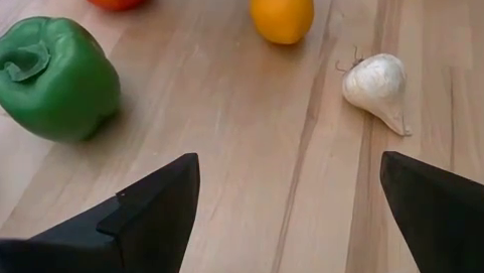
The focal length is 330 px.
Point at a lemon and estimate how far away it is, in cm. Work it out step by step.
Position in the image: (281, 1)
Opposite edges: (250, 4), (313, 4)
Span in pixels = 313 − 250 = 63 px
True span ≈ 5.5 cm
Distance from the camera = focal length × true span / span in pixels = 330 × 5.5 / 63 = 28.8 cm
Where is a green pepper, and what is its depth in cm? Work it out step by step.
Position in the image: (46, 70)
Opposite edges: (11, 116), (95, 42)
Span in pixels = √((95 − 11)² + (116 − 42)²) = 112 px
True span ≈ 6.9 cm
Distance from the camera = focal length × true span / span in pixels = 330 × 6.9 / 112 = 20.3 cm
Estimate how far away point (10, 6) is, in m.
0.326
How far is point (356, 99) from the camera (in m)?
0.254
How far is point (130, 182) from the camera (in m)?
0.240
